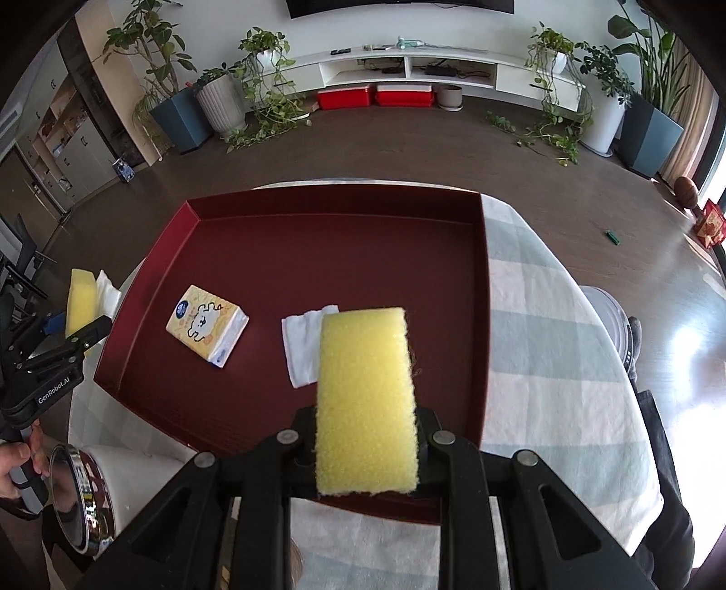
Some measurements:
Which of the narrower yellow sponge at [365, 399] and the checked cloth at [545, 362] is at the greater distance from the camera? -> the checked cloth
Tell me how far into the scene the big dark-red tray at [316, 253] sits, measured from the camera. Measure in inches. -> 10.1 inches
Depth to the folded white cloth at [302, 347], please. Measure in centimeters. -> 20.9 centimeters
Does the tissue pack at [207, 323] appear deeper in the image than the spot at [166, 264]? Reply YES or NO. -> NO
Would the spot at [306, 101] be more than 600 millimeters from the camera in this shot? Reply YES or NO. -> YES
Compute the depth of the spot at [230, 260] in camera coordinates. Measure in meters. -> 0.272 meters
